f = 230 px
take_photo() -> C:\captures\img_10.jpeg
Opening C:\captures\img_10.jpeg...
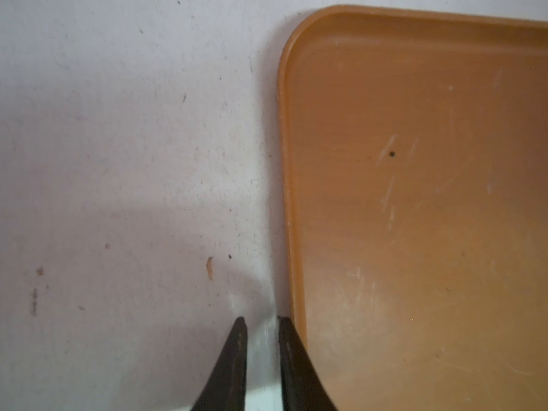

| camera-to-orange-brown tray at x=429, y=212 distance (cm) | 12 |
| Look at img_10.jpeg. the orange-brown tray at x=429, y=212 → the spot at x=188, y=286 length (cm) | 12 |
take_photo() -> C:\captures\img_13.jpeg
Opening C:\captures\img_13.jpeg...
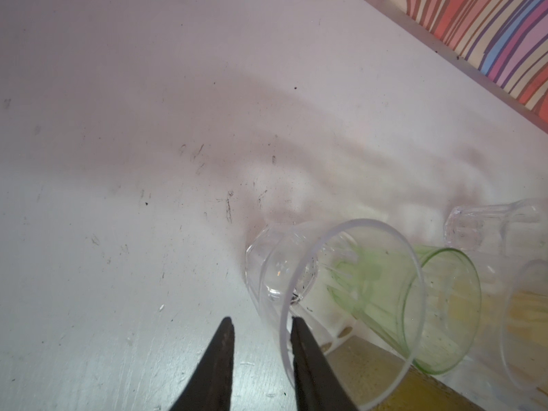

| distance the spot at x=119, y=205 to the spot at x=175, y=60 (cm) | 10 |
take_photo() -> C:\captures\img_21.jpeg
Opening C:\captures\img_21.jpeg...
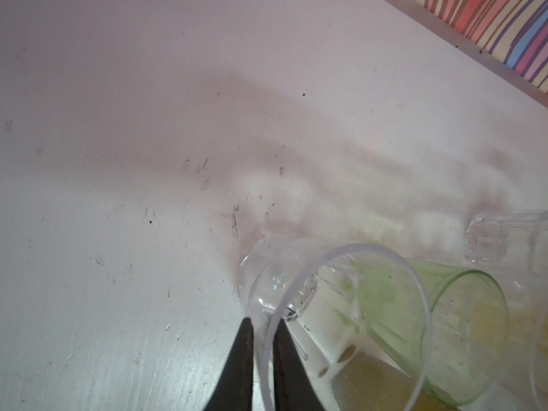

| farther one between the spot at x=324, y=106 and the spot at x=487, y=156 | spot at x=487, y=156 |
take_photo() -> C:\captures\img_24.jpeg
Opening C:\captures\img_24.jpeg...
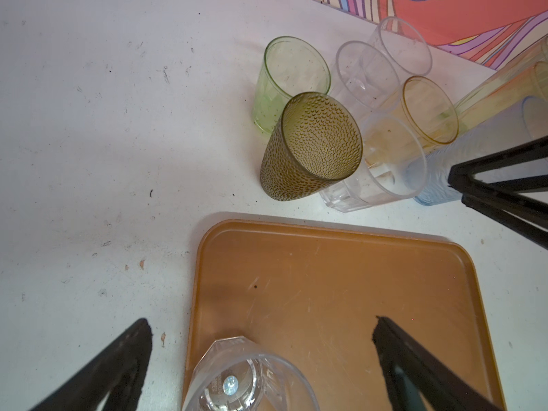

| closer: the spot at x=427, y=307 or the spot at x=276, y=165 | spot at x=276, y=165 |
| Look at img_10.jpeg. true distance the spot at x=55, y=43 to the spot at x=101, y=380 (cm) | 13 |
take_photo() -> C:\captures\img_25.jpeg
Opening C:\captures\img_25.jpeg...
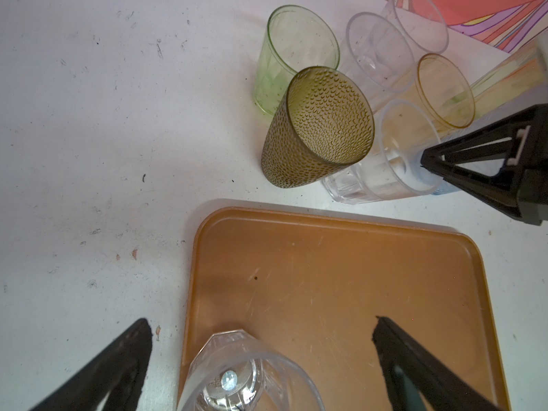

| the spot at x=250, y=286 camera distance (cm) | 22 |
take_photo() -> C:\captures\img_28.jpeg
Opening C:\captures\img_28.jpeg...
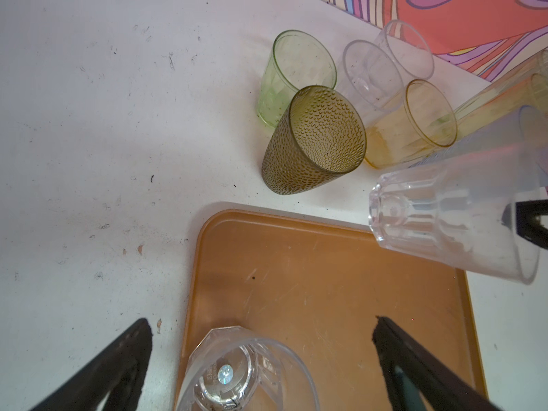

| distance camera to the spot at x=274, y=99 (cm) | 24 |
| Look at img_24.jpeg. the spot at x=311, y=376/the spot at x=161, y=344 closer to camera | spot at x=161, y=344 |
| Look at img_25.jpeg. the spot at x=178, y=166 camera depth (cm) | 22 |
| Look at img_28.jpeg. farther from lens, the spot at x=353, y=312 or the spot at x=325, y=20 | spot at x=325, y=20 |
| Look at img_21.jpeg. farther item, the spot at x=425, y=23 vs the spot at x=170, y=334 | spot at x=425, y=23 |
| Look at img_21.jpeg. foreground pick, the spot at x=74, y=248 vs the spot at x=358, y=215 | spot at x=74, y=248 |
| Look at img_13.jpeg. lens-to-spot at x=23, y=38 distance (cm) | 12 |
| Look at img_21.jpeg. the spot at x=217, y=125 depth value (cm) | 16 |
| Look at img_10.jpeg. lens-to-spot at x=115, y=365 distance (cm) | 9 |
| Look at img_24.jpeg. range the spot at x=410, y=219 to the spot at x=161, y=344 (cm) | 34 |
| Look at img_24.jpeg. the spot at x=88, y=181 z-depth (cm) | 20 |
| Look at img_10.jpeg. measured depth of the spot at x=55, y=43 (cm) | 9 |
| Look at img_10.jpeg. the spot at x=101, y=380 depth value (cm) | 9 |
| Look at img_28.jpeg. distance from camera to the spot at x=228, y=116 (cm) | 27 |
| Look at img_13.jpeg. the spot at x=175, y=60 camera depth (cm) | 16 |
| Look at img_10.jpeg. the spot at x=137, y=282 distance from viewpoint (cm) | 9 |
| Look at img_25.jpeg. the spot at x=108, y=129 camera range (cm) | 20 |
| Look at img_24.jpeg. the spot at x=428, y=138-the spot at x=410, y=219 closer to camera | spot at x=428, y=138 |
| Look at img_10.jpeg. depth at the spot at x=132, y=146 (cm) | 9 |
